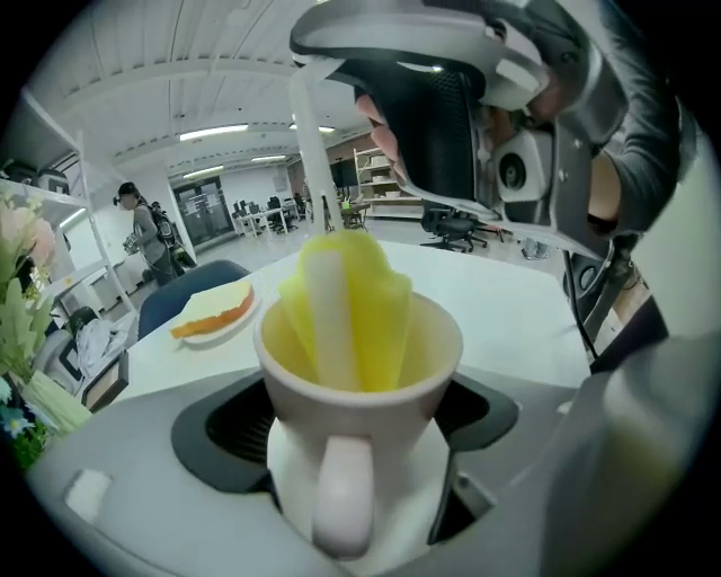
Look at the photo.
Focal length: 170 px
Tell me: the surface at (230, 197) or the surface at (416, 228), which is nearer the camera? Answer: The surface at (416, 228)
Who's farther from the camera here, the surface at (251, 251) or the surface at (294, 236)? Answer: The surface at (294, 236)
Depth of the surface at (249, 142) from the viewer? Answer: 11.1 ft
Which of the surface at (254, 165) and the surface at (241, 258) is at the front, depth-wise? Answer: The surface at (241, 258)
